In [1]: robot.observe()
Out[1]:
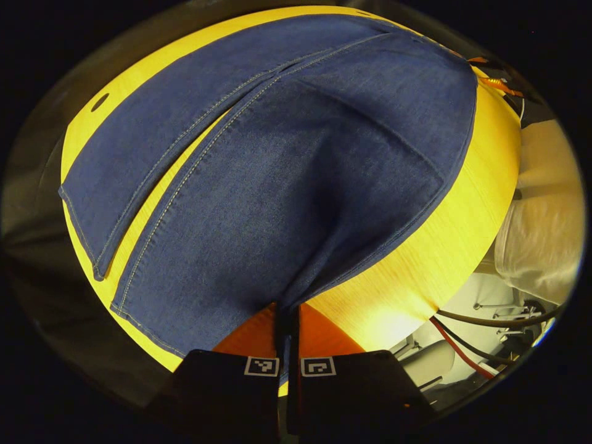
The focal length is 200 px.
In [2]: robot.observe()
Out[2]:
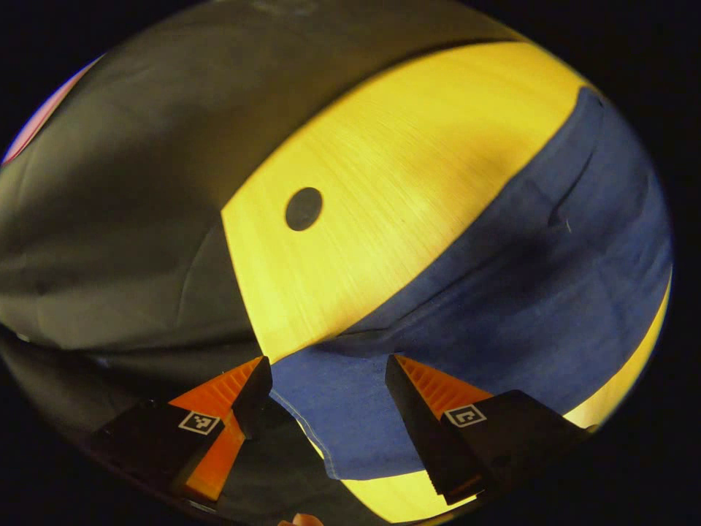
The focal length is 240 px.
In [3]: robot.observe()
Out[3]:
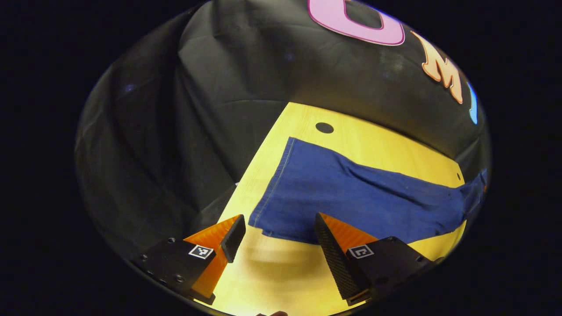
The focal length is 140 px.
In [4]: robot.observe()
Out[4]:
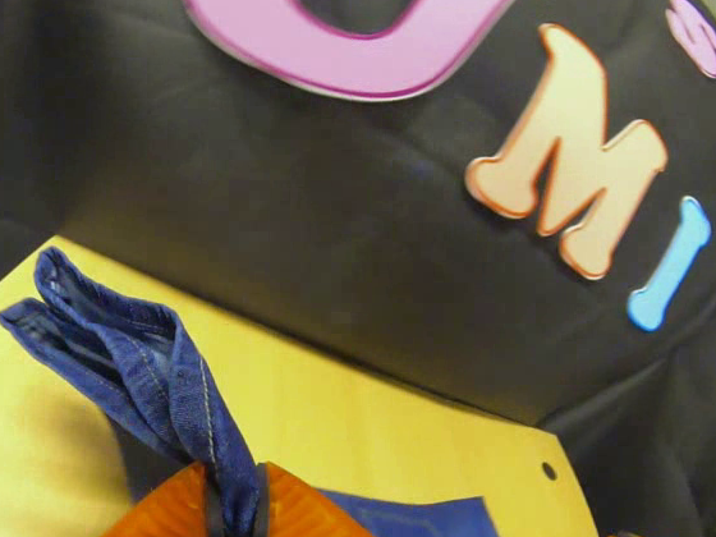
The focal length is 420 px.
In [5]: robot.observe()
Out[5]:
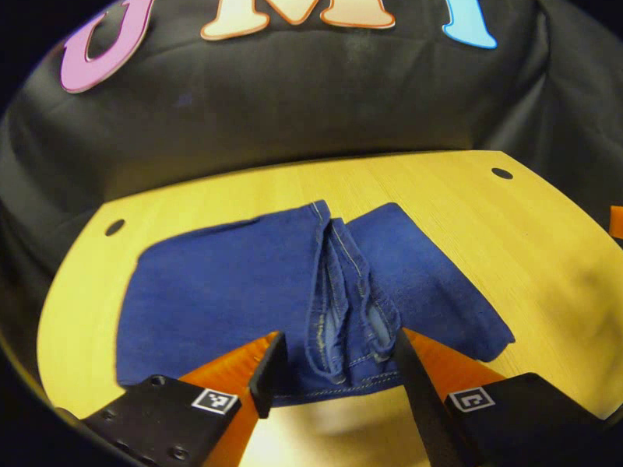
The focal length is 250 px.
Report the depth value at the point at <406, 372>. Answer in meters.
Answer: 0.105 m
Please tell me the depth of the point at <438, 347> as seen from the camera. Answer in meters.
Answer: 0.103 m
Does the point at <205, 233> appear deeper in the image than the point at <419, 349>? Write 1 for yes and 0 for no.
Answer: 1
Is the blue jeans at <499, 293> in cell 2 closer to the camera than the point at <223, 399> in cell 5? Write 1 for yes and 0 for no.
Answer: 0
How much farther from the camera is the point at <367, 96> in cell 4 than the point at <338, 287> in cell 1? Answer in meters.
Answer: 0.244 m
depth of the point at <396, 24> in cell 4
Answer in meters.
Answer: 0.327 m
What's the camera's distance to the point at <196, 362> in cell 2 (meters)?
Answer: 0.419 m
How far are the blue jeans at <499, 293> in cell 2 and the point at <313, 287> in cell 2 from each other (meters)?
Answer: 0.158 m
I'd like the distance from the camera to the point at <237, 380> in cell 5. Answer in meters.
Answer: 0.084 m
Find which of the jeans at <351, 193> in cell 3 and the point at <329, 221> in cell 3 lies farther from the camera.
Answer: the jeans at <351, 193> in cell 3
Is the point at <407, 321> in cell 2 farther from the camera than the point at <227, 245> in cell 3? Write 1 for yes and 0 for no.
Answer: 1
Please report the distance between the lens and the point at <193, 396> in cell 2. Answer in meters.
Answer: 0.074 m
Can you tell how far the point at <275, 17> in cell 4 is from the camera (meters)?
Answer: 0.318 m
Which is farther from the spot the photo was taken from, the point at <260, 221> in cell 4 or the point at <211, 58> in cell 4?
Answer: the point at <260, 221> in cell 4
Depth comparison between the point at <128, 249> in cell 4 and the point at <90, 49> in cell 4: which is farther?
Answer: the point at <128, 249> in cell 4
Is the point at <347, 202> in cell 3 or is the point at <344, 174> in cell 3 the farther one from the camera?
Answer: the point at <344, 174> in cell 3
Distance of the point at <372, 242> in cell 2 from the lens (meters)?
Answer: 0.193 m
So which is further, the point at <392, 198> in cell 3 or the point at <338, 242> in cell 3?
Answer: the point at <392, 198> in cell 3
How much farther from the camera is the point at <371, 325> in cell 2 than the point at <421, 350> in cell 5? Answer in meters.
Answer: 0.077 m
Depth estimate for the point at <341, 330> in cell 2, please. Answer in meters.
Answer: 0.192 m
